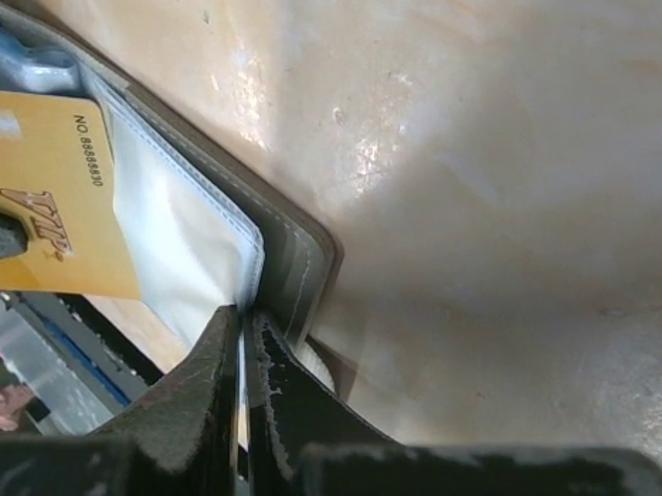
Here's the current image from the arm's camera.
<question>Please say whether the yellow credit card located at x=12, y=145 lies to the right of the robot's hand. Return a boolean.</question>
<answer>false</answer>
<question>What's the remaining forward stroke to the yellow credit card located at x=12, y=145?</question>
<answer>about 3.9 cm</answer>
